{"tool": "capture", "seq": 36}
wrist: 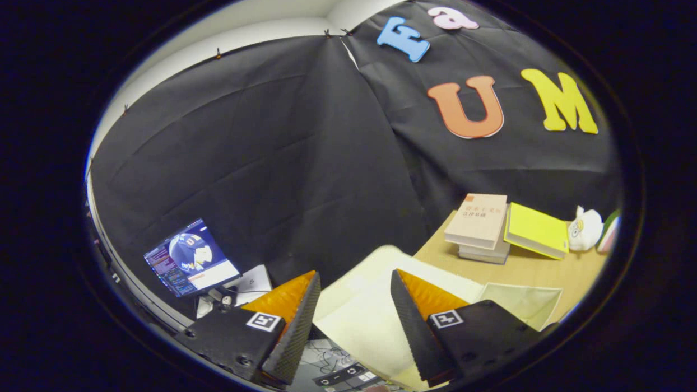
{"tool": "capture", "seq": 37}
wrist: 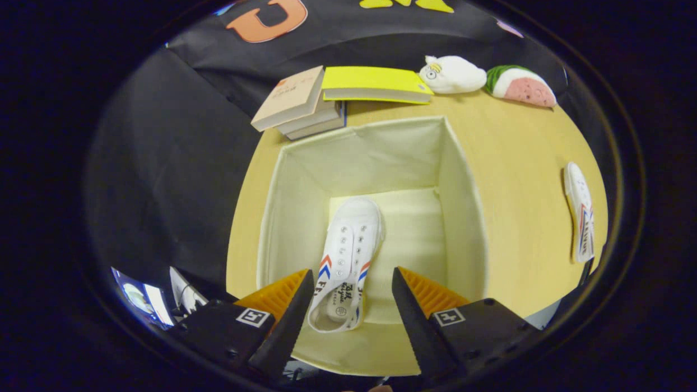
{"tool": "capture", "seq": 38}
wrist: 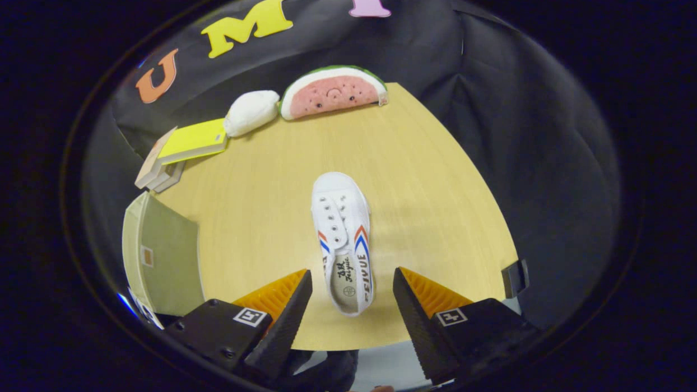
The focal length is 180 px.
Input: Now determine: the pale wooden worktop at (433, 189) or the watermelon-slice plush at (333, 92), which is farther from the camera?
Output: the watermelon-slice plush
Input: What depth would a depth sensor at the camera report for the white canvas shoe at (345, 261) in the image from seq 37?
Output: approximately 9.2 inches
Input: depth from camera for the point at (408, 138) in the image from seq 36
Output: approximately 34.1 inches
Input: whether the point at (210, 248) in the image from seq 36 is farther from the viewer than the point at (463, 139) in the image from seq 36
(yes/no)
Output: no
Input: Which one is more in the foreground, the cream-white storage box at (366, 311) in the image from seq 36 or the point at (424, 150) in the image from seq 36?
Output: the cream-white storage box at (366, 311) in the image from seq 36
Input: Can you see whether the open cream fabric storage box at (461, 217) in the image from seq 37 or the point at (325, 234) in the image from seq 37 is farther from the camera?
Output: the point at (325, 234) in the image from seq 37
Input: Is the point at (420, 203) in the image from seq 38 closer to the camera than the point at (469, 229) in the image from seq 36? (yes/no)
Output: yes
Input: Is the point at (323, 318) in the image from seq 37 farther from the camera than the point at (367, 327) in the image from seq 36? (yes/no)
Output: no
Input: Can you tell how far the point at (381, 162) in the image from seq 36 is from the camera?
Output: approximately 36.0 inches
